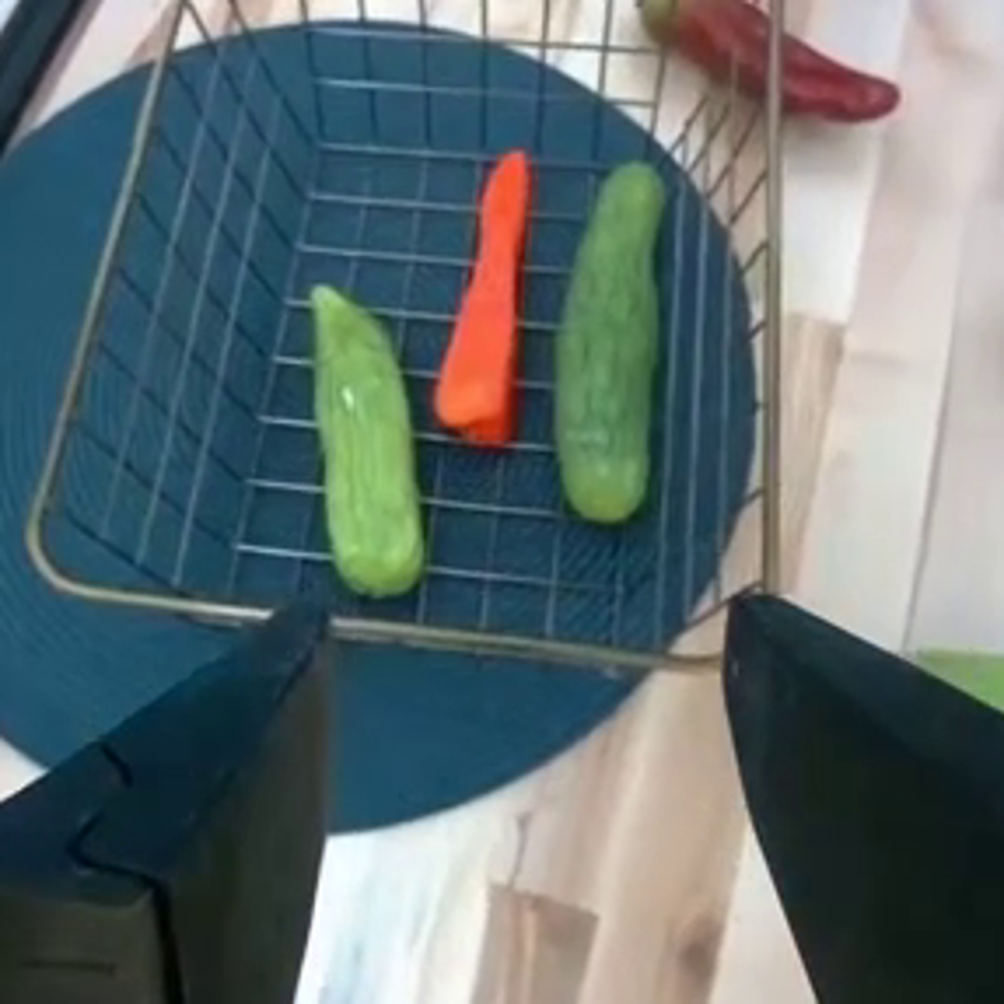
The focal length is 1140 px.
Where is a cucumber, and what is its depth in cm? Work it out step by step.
Position in the image: (610, 320)
Endpoints: (557, 340), (659, 344)
Apparent span = √((659 - 557)² + (344 - 340)²) = 102 px
Real span ≈ 4.0 cm
Distance from the camera = focal length × real span / apparent span = 1140 × 4.0 / 102 = 44.7 cm
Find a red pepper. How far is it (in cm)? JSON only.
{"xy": [704, 22], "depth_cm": 52.2}
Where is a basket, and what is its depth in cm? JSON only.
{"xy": [400, 36], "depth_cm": 56.4}
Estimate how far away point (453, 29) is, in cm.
56.6
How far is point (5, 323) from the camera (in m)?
0.510
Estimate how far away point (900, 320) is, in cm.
49.1
